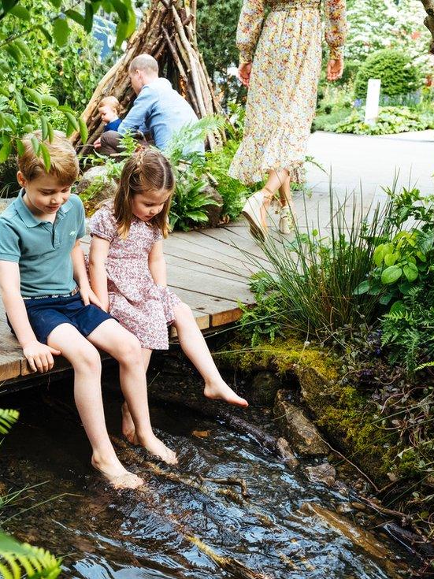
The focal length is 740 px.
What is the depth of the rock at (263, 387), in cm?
393.4
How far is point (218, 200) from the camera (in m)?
6.164
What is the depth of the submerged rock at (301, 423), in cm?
356.2
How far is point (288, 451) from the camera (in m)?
3.471
